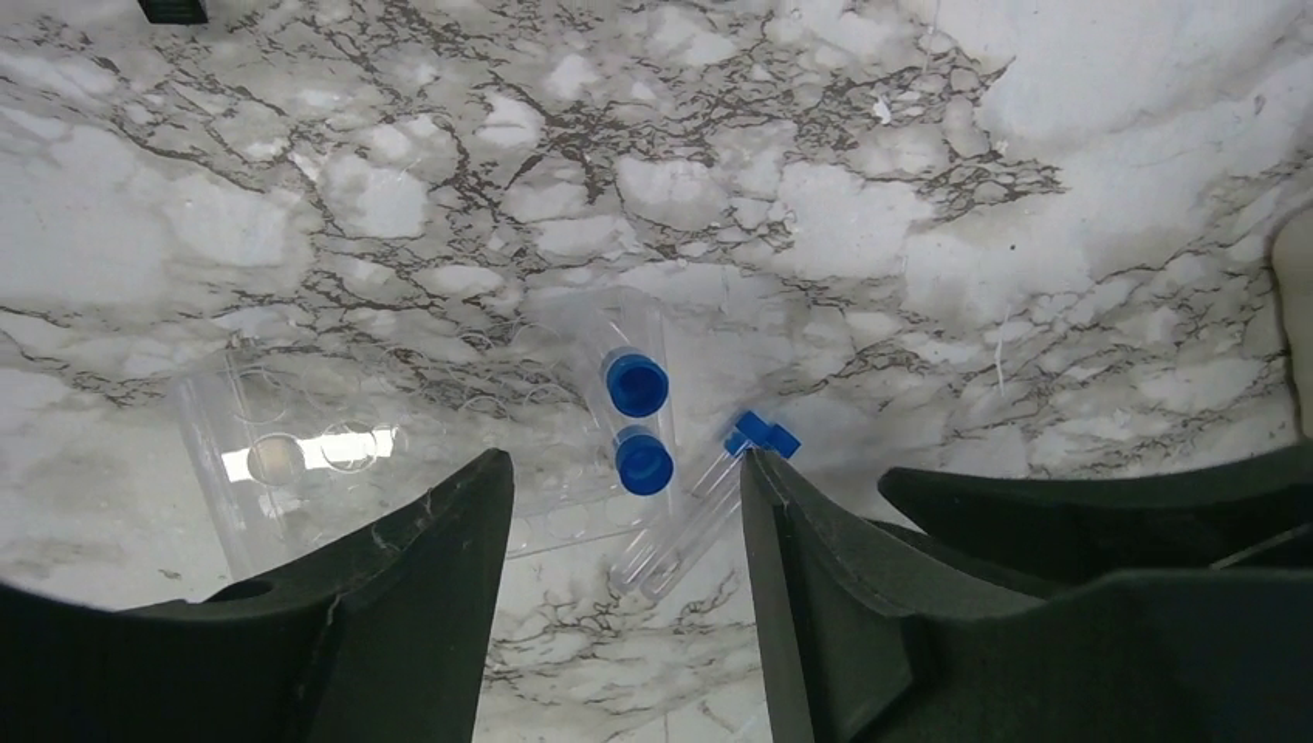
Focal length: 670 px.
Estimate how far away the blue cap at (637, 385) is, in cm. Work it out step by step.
Physical size ≈ 1.6 cm
Edges: (620, 350), (652, 414)
Size in pixels = √((652 - 620)² + (414 - 350)²) = 72 px
Depth = focal length × physical size / size in pixels = 670 × 1.6 / 72 = 14.9 cm
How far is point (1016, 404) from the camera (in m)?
0.293
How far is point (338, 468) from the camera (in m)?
0.221
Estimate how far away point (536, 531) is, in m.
0.246
